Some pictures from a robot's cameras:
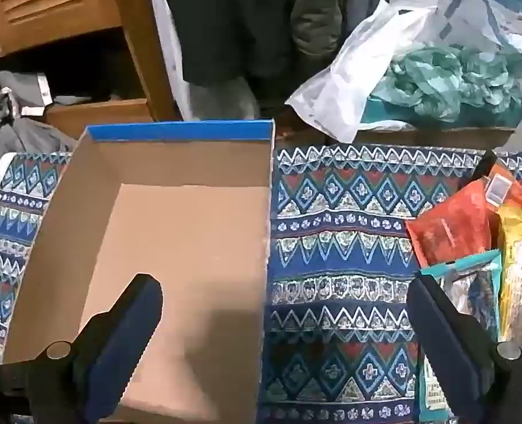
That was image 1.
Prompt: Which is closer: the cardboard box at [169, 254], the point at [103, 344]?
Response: The point at [103, 344]

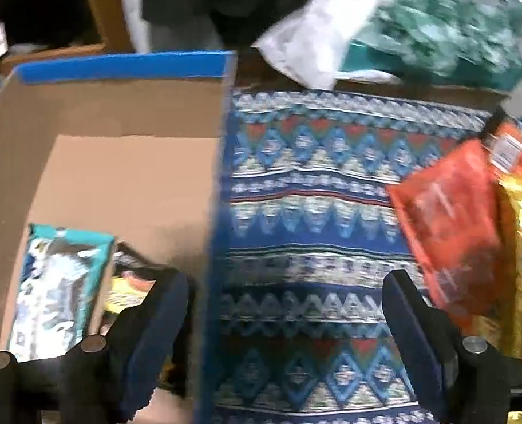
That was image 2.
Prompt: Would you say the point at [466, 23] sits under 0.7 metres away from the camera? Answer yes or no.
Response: Yes

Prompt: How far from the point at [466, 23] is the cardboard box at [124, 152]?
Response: 0.484 metres

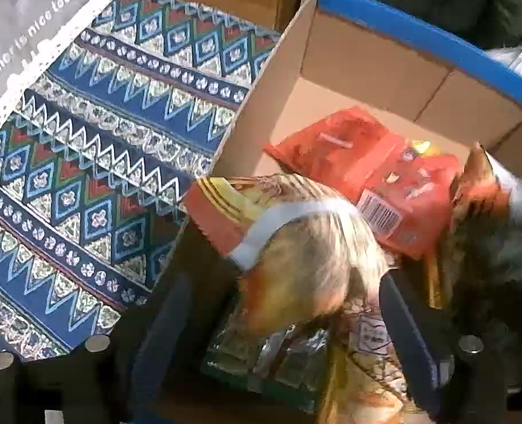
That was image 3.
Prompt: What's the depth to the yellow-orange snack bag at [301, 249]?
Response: 0.131 metres

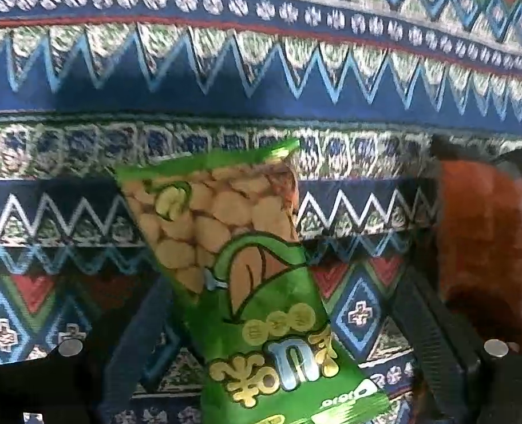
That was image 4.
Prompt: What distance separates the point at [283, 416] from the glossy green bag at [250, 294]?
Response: 0.051 metres

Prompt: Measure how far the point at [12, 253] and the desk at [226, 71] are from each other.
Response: 0.136 metres

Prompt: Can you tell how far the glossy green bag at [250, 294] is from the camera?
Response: 0.124 metres

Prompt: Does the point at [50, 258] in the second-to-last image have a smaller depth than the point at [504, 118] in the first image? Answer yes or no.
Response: Yes

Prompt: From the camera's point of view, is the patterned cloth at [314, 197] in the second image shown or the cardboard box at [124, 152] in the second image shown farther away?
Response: The cardboard box

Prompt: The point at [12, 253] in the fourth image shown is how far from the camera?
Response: 0.131 metres

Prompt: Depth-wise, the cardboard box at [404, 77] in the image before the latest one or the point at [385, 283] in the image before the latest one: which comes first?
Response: The point at [385, 283] in the image before the latest one

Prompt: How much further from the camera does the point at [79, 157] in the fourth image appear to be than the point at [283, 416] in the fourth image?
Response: 0.021 metres

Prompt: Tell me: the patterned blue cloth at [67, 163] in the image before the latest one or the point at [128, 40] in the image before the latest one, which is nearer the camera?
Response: The patterned blue cloth at [67, 163] in the image before the latest one

